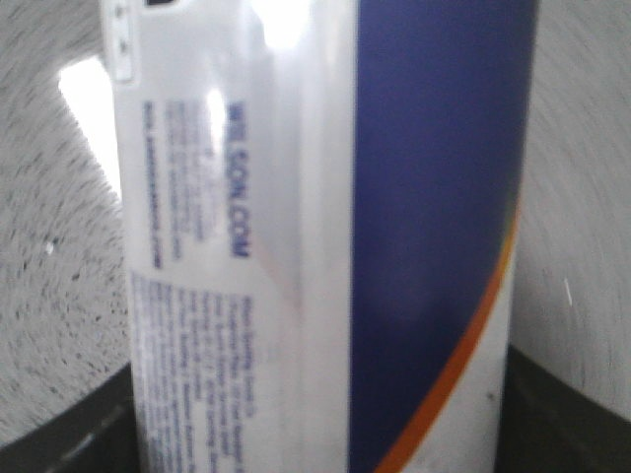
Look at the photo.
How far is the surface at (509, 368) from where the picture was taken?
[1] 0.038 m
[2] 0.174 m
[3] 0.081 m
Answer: 3
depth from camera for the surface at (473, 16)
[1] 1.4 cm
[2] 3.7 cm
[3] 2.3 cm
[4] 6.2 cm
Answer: 4
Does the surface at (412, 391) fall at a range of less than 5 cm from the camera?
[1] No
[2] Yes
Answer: 1
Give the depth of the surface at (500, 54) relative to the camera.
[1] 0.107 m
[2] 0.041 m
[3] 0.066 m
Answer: 3
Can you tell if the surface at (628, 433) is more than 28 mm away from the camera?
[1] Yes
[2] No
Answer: 1
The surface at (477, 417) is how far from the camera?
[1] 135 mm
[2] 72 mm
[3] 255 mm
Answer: 2
